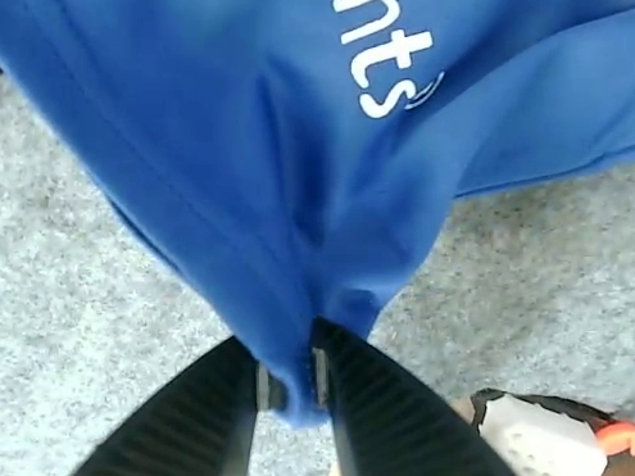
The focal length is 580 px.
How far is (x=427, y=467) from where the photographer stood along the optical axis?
8.7 cm

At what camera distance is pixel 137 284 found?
7.20 inches

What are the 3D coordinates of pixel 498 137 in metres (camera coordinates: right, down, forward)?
(0.047, -0.026, 0.150)

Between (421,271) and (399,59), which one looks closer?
(399,59)

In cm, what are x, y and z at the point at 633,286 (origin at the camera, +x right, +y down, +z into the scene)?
(11.0, 1.7, 20.2)

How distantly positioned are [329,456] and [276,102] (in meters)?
0.160

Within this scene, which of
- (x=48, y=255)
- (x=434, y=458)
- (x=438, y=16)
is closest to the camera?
(x=434, y=458)

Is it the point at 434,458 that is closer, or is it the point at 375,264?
the point at 434,458

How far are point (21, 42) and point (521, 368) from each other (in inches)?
7.60

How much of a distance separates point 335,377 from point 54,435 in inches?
6.02

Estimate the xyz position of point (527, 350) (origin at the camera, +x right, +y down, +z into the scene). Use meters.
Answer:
(0.078, 0.042, 0.215)

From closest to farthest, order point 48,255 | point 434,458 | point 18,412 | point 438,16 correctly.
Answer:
point 434,458, point 438,16, point 48,255, point 18,412

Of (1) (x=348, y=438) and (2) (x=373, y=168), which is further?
(2) (x=373, y=168)

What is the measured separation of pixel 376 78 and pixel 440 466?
0.293ft

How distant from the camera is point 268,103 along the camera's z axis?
139mm

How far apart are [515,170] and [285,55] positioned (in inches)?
2.69

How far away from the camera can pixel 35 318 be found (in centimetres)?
18.8

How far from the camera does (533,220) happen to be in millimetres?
181

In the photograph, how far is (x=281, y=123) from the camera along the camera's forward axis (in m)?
0.142

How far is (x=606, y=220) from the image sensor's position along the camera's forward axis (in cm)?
18.4

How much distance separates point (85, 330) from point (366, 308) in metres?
0.096

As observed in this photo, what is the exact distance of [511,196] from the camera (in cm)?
17.5

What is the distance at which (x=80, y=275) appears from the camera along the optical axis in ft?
0.588
